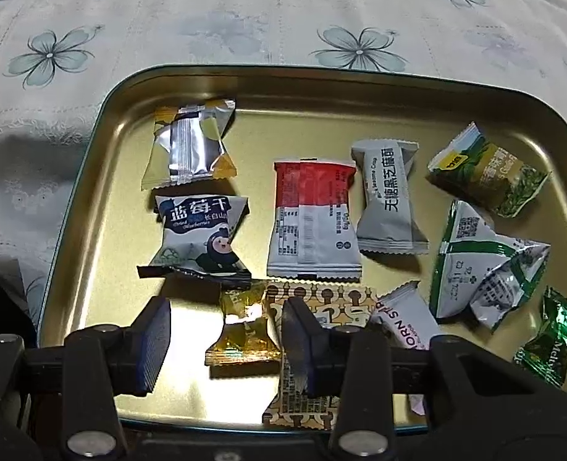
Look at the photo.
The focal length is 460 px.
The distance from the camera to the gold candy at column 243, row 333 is 0.21 m.
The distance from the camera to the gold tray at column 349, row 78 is 0.28 m.
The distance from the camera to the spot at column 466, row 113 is 0.30 m.
